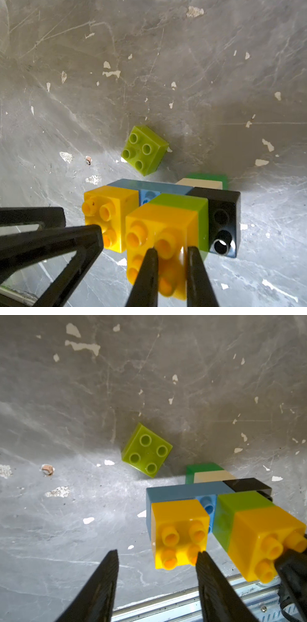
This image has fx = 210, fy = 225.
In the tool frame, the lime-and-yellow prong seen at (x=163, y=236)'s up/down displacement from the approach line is 1.8 cm up.
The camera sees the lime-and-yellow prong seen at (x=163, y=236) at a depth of 8.3 cm.
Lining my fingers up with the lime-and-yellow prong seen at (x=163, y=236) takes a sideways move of 0.3 cm left.
